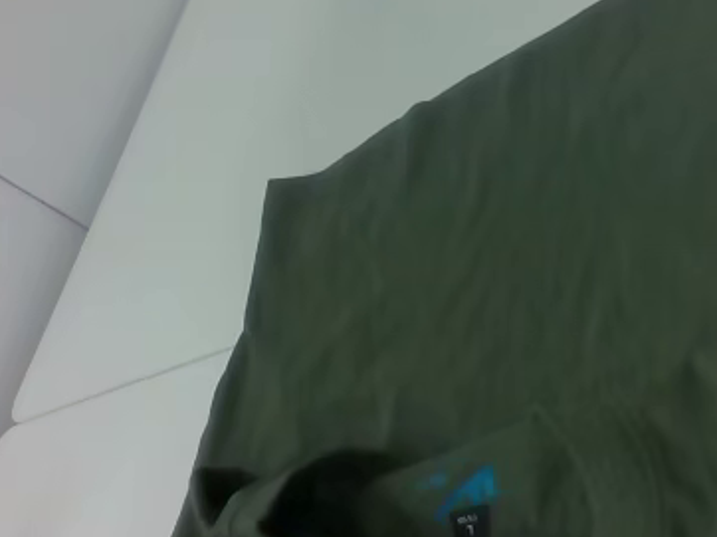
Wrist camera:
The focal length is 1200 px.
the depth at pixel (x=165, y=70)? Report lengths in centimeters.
Pixel (x=165, y=70) sits about 111.0 cm away.
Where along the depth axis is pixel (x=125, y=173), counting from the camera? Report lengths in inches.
The camera is 40.8 in from pixel (x=125, y=173).
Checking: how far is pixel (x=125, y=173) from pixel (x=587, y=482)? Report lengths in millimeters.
Best guess: 703 mm.
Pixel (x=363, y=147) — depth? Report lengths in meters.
Approximately 0.692 m.
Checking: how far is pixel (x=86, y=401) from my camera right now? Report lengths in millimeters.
Roughly 830 mm from the viewpoint.
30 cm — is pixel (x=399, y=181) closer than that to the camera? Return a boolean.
False
